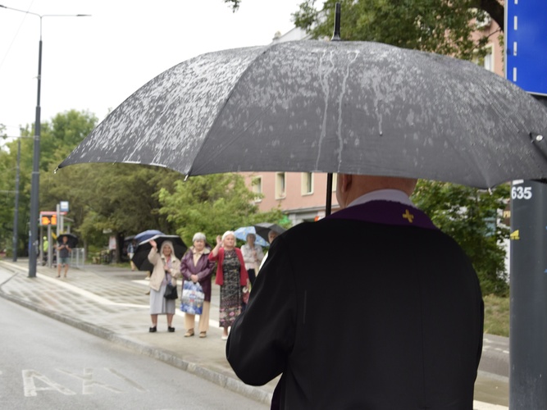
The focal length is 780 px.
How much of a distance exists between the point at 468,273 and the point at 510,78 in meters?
3.18

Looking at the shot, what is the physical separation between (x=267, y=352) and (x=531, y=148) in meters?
1.16

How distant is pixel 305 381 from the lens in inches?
86.6

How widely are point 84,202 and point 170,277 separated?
32738mm

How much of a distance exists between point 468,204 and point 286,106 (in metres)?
13.4

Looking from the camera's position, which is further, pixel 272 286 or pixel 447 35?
pixel 447 35

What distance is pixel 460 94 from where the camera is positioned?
259 cm

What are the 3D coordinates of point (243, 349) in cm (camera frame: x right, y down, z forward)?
(-9, 42, 226)

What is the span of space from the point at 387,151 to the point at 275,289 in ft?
1.73

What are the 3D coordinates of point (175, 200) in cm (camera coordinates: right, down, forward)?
(-385, -18, 3088)

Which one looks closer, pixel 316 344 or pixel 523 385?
pixel 316 344

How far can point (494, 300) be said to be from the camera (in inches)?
600

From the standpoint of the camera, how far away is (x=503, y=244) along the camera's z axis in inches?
672

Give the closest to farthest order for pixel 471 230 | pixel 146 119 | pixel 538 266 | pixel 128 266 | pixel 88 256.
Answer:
1. pixel 146 119
2. pixel 538 266
3. pixel 471 230
4. pixel 128 266
5. pixel 88 256

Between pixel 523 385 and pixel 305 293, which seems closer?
pixel 305 293

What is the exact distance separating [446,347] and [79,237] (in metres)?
58.7

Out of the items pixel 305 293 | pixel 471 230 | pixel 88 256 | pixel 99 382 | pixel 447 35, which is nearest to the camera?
pixel 305 293

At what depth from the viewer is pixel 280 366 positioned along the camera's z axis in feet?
7.50

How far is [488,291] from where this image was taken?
16.8 meters

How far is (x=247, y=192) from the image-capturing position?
31.1m

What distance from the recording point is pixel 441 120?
8.02 ft

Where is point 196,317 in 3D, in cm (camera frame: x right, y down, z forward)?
(-168, 246, 1708)

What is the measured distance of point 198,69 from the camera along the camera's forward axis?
9.14 ft
